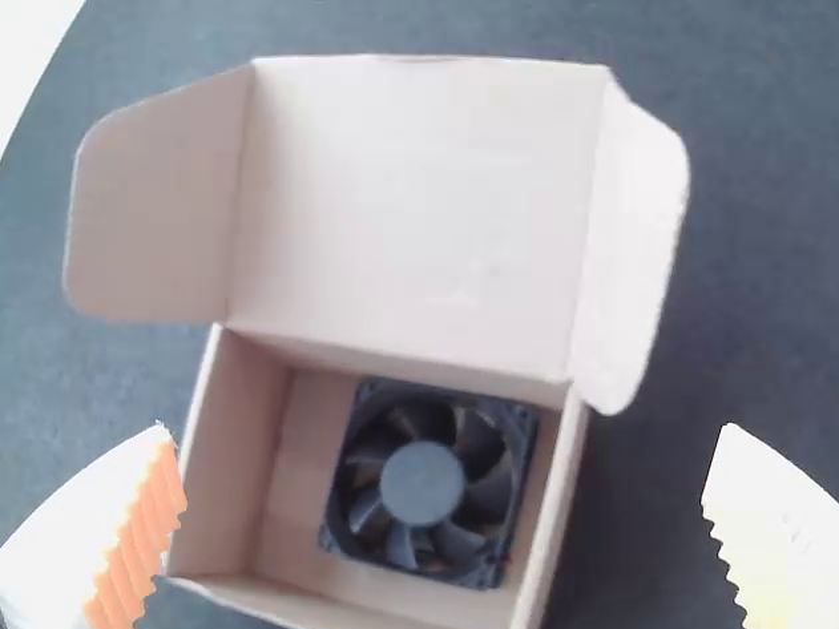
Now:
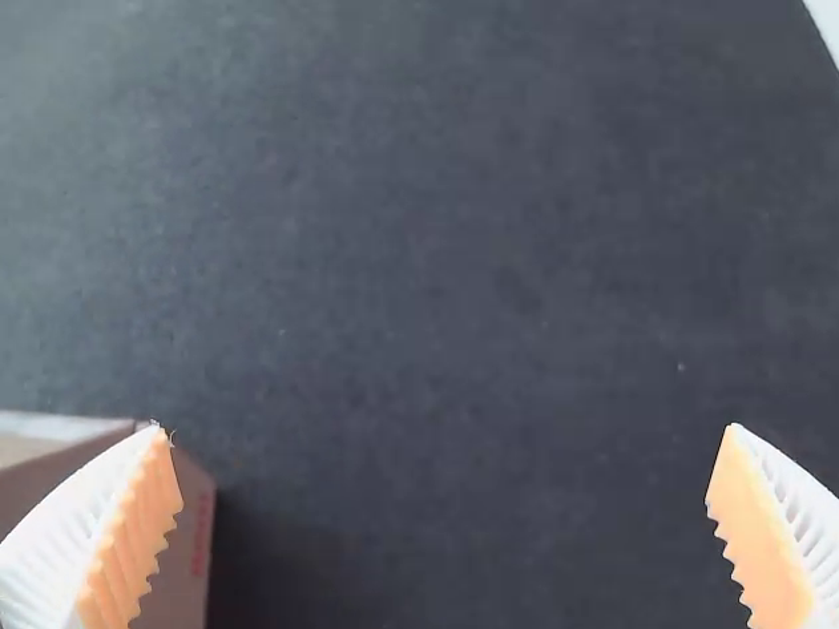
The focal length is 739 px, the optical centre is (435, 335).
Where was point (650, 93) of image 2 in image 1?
out of view
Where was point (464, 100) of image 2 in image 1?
[817, 55]
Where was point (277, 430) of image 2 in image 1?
[658, 371]
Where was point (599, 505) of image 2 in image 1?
out of view
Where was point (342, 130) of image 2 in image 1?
[708, 60]
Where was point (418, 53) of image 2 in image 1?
out of view
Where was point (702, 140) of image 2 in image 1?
out of view
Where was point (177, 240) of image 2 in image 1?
hidden
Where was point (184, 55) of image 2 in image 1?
out of view
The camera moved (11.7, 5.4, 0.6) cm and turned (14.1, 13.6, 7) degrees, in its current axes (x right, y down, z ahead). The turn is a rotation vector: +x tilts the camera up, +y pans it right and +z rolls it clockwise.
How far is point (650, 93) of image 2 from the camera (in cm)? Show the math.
Match in image 1: out of view, so can't triangulate
Estimated depth ≈ 47.6 cm
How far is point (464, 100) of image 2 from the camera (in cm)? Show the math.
Match in image 1: (817, 55)
Lens distortion: too large to triangulate
Estimated depth ≈ 48.0 cm
